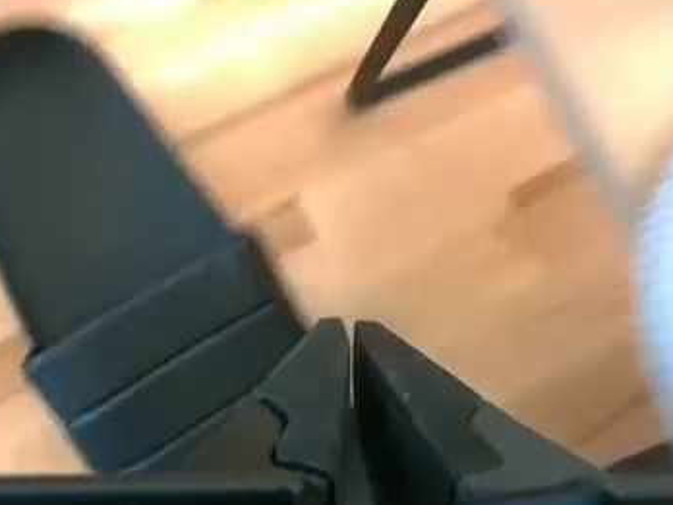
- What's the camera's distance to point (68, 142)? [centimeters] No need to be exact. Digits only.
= 28
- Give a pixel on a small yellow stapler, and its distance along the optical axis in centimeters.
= not in view
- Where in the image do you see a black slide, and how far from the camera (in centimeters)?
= (87, 231), 28 cm
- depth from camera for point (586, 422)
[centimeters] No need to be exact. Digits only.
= 33
